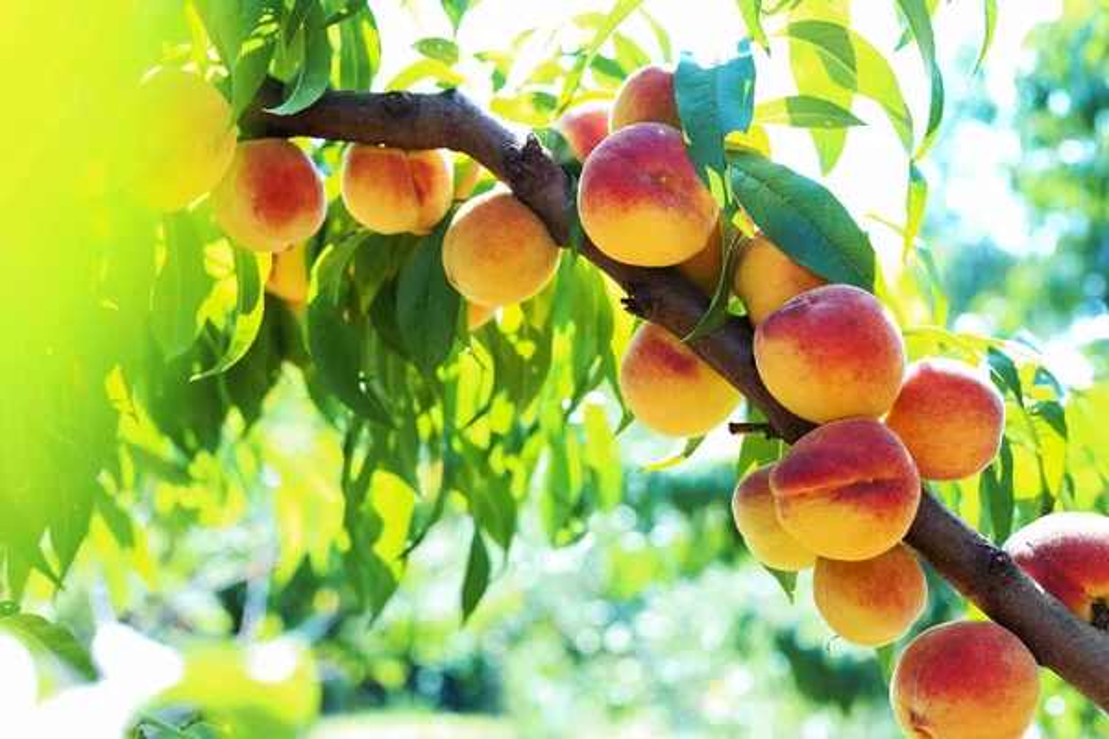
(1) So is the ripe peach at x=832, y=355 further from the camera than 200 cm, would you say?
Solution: No.
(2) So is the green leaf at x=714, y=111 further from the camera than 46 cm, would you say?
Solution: Yes.
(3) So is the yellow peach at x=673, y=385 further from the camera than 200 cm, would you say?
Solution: No.
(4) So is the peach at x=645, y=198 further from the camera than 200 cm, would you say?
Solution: No.
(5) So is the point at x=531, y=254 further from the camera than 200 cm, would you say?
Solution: No.
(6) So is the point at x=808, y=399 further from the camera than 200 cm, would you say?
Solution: No.
